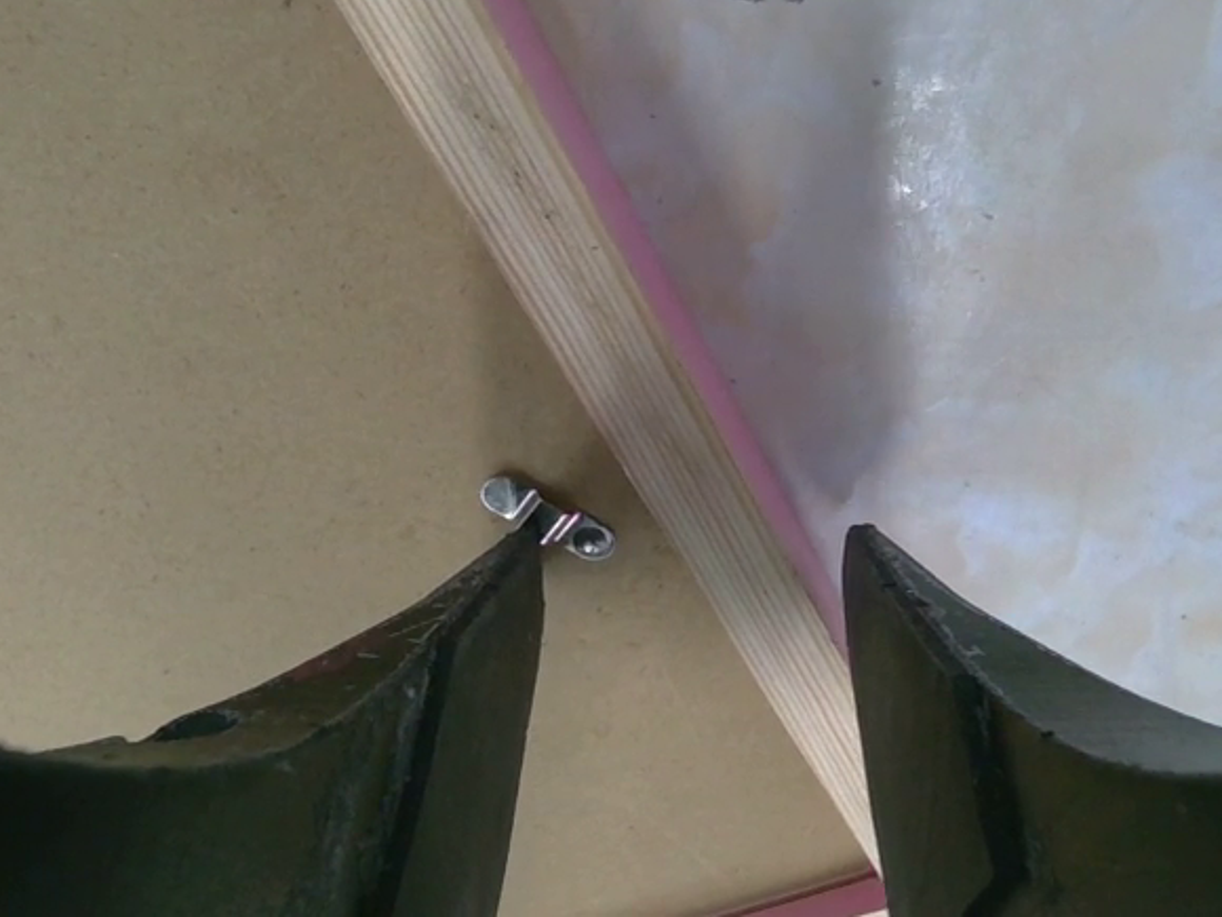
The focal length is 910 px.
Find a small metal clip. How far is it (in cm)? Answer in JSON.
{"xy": [515, 504], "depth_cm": 15.0}
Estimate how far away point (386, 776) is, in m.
0.075
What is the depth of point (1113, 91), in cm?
12.7
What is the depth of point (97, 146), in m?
0.123
